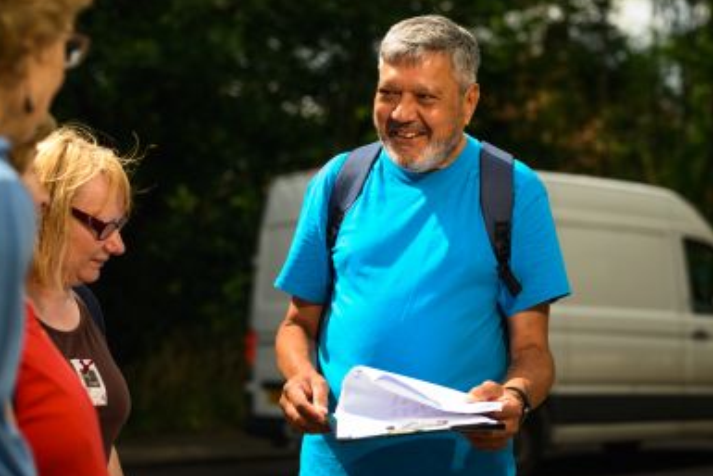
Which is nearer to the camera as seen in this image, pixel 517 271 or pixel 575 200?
pixel 517 271

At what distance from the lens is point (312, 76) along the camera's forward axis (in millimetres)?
16452

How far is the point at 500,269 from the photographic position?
3734mm

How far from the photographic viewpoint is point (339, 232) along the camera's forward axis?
12.6 feet

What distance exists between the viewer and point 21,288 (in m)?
1.91

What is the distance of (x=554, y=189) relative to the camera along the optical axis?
1235cm

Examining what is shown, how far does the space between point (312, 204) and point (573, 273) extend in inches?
346

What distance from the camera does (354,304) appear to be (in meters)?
3.77

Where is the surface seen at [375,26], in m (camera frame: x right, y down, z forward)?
(0.18, -2.07, 16.44)

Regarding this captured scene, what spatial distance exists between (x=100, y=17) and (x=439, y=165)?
10.9m

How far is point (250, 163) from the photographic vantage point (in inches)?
628

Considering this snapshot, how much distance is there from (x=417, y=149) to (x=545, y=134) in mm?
17153

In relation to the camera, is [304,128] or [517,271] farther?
[304,128]

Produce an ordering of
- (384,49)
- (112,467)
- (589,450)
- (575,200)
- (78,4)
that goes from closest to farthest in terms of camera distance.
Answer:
(78,4), (112,467), (384,49), (575,200), (589,450)

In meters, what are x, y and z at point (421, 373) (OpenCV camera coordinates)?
(0.14, 0.30, 3.71)

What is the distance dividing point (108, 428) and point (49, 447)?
1016 millimetres

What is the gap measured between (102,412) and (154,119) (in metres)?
12.2

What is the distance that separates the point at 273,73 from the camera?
15693mm

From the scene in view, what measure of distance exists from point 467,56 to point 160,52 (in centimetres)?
1038

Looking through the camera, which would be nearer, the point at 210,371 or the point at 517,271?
the point at 517,271

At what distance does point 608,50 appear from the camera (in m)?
23.8

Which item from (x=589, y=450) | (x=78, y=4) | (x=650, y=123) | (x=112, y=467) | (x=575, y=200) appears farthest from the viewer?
(x=650, y=123)

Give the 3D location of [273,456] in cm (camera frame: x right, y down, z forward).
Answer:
(-73, 191, 1480)
